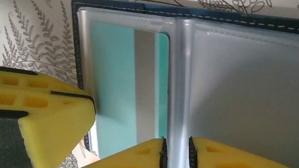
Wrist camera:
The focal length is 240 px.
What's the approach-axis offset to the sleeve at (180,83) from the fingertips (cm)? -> The gripper's remaining advance to be level with the sleeve at (180,83) is 2.1 centimetres.
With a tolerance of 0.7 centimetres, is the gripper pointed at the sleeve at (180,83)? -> Nope
